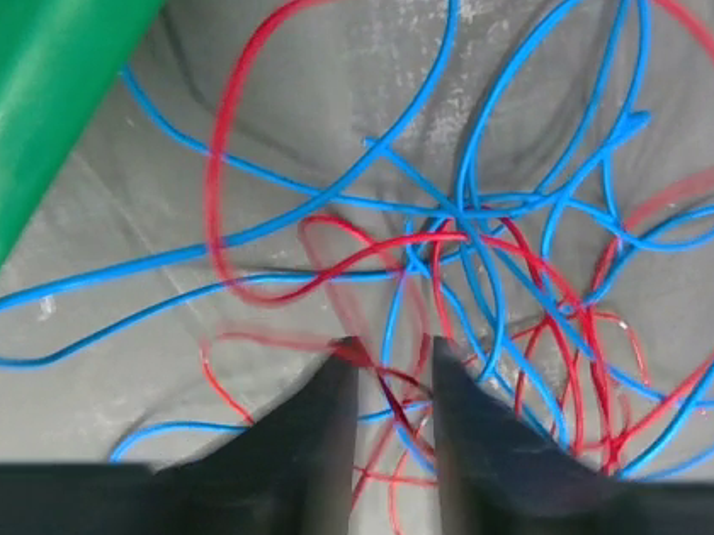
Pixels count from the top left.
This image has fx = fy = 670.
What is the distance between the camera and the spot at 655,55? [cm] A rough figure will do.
Somewhere near 16 cm.
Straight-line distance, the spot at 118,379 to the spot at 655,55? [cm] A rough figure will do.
Roughly 16 cm.
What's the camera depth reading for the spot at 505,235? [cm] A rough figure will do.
The camera is 18 cm from the spot at 505,235.
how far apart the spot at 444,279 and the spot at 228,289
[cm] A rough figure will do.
It comes to 6 cm.
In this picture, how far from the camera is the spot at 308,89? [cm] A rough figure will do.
That's 15 cm.
